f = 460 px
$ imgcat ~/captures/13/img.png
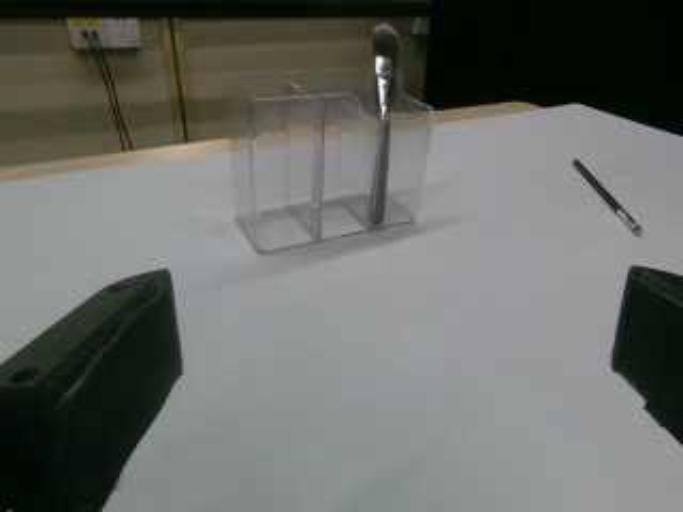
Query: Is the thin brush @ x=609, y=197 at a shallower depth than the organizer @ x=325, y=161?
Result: No
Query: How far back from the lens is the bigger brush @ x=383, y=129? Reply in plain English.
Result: Somewhere near 11.5 inches.
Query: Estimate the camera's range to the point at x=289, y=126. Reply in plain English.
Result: It's 10.4 inches away.
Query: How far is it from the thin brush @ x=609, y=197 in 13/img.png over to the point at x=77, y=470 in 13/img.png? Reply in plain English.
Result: Around 17.4 inches, point to point.
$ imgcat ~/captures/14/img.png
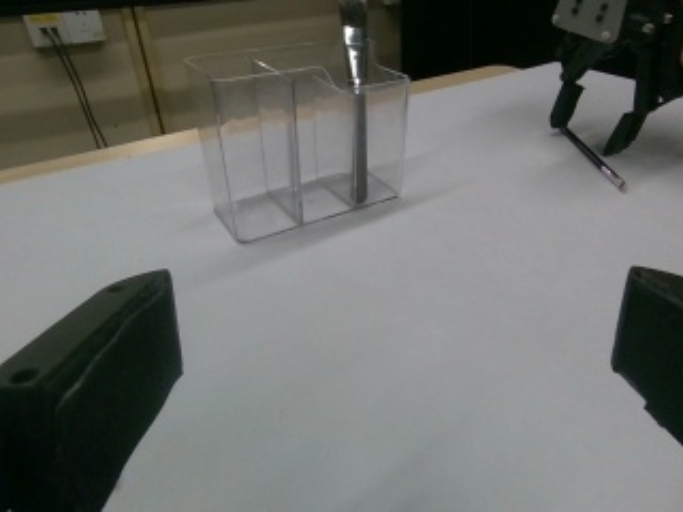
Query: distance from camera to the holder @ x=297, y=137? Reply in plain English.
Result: 10.7 inches from the camera.
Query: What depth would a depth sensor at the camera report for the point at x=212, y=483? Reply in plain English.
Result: I'd say 6.6 inches.
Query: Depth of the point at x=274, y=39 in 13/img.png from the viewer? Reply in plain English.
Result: About 59.6 inches.
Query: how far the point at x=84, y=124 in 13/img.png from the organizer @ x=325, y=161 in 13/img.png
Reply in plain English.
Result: Just about 50.6 inches.
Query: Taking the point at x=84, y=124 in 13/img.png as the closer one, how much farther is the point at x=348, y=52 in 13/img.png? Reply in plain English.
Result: Something like 15.0 inches.
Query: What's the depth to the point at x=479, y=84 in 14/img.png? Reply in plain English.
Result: About 23.0 inches.
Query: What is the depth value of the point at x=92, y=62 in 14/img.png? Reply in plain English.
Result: It's about 49.9 inches away.
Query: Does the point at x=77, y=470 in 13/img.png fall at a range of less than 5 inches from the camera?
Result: Yes
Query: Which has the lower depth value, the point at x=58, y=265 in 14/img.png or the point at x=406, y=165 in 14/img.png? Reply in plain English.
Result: The nearer one is the point at x=58, y=265 in 14/img.png.
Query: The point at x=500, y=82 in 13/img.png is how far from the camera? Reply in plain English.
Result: 59.2 inches.
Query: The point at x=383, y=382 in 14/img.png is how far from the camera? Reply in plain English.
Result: That's 8.0 inches.
